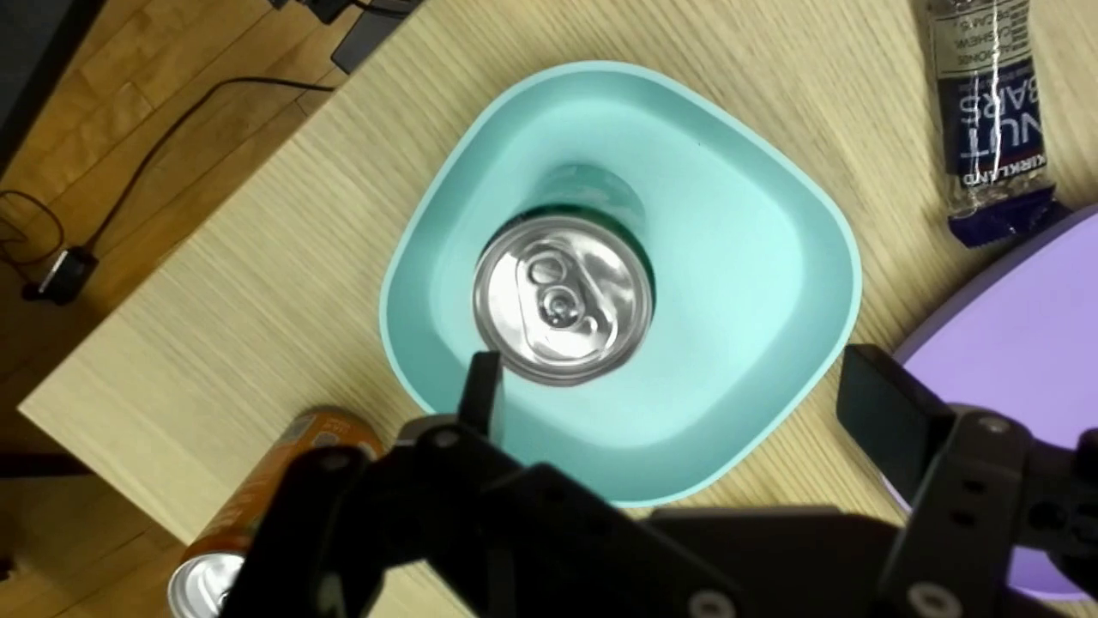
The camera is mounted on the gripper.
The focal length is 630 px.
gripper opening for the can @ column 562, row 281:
5.2 centimeters
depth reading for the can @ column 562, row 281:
17.8 centimeters
